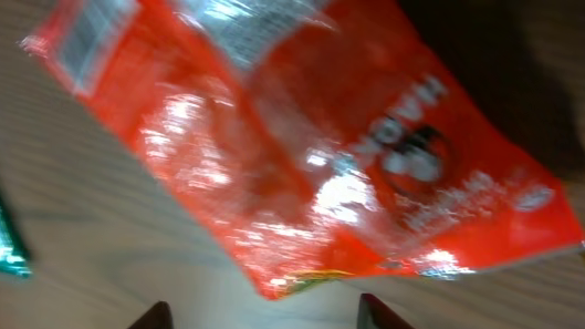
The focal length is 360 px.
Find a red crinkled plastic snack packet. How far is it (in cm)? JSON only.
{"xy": [285, 105], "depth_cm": 9.5}
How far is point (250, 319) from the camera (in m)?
0.21
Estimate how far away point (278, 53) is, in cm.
9.1
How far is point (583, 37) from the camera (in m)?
0.10
